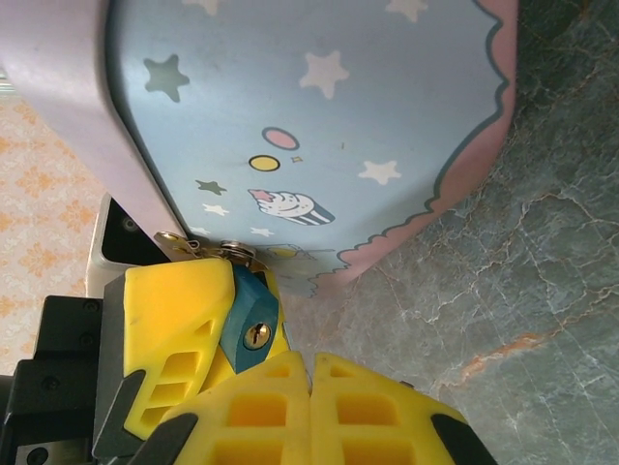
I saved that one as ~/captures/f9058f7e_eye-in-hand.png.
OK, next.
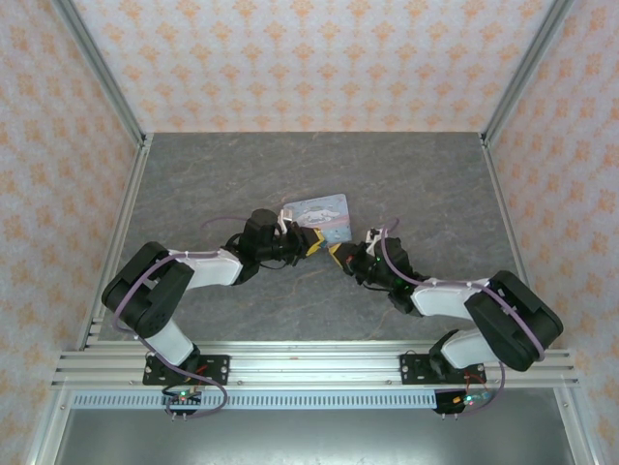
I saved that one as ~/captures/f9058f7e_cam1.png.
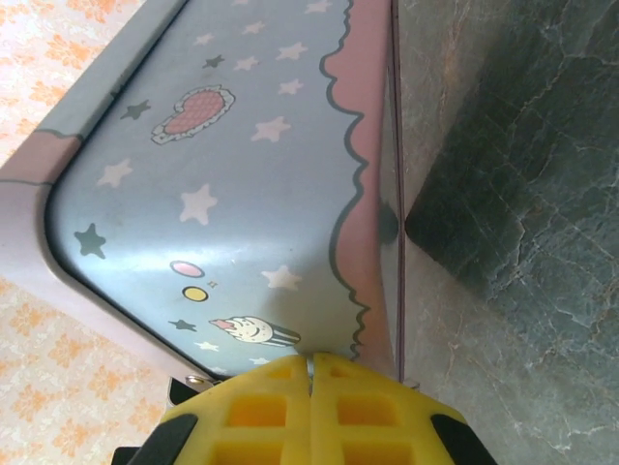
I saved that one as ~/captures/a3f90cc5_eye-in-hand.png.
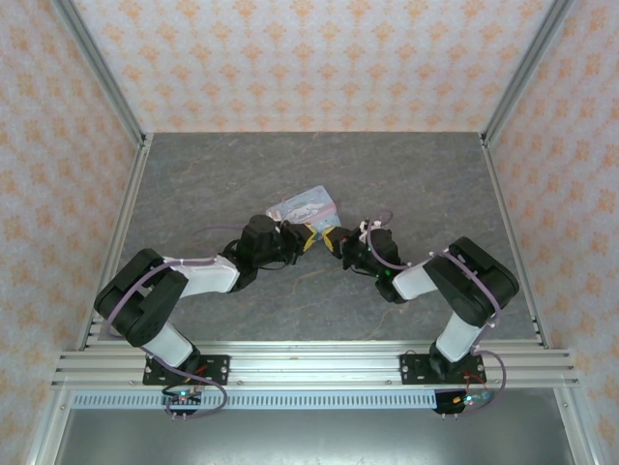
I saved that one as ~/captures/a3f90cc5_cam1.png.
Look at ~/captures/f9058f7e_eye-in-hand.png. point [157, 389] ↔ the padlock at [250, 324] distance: 0.036 metres
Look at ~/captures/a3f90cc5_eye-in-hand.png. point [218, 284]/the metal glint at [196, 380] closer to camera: point [218, 284]
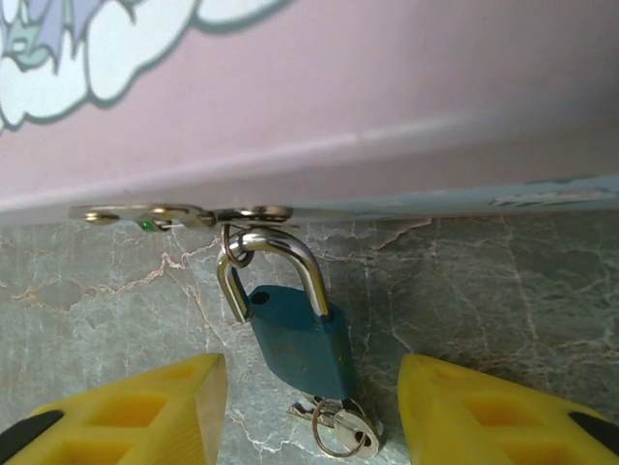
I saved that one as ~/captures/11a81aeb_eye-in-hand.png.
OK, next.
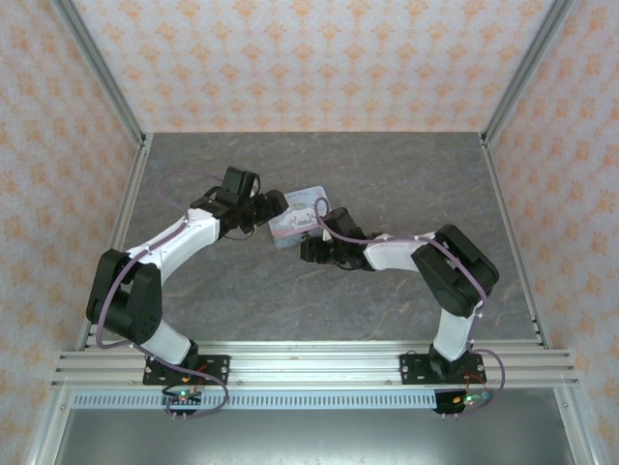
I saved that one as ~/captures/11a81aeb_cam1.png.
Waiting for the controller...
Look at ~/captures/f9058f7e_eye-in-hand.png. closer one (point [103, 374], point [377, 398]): point [377, 398]
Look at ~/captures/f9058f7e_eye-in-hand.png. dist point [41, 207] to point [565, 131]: 0.781 metres
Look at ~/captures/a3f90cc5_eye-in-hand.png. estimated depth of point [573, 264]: 0.121 metres
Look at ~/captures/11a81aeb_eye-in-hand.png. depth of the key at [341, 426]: 0.104 metres
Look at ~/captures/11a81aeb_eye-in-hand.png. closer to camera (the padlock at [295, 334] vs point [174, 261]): the padlock at [295, 334]
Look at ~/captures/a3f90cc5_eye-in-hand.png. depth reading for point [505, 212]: 0.148 metres
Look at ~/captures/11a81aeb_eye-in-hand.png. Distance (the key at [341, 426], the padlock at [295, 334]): 0.037 metres
